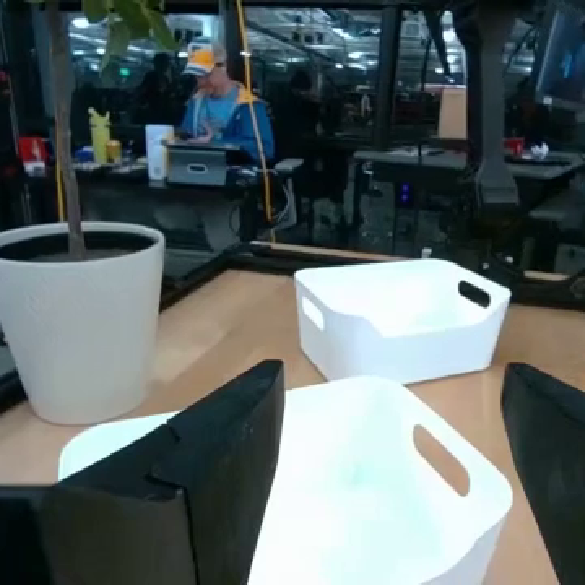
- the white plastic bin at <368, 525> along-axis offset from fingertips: 7 in
